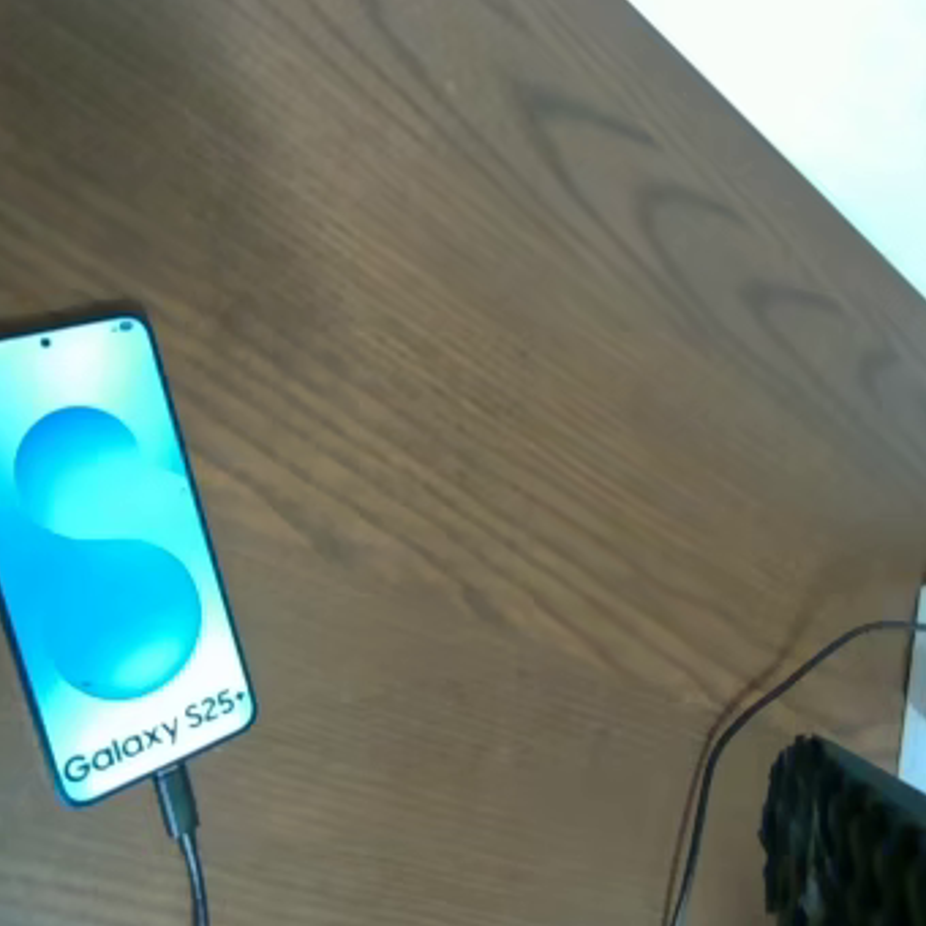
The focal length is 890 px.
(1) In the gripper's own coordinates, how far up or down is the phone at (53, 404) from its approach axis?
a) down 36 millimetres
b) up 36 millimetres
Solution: a
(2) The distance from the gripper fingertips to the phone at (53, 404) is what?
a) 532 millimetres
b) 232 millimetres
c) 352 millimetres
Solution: b
